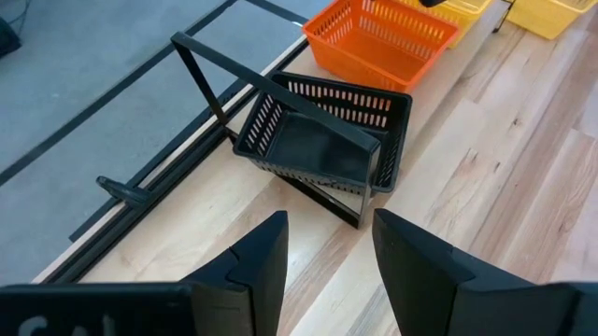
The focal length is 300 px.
| left-right and up-down from the gripper's centerline to the red-orange basket located at (378, 41) | 4 inches right, 3 inches up |
| the black basket located at (287, 143) L/R of the jaws | left |
